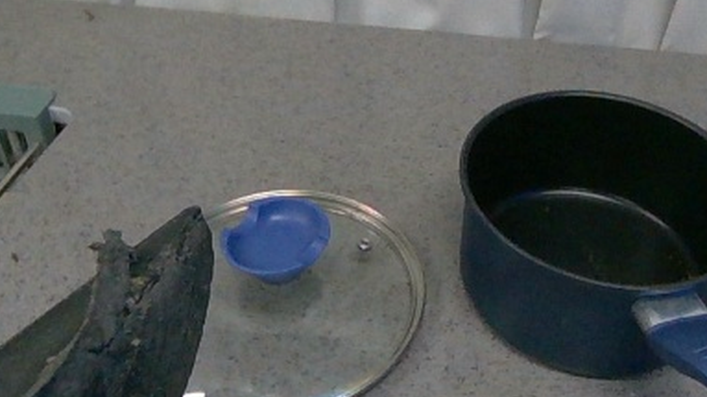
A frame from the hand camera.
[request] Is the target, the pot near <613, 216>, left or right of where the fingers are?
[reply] right
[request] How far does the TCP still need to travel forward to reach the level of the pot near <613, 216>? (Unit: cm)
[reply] ~32.4 centimetres
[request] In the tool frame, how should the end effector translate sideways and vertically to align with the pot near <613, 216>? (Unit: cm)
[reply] right by 10.7 centimetres / down by 25.9 centimetres
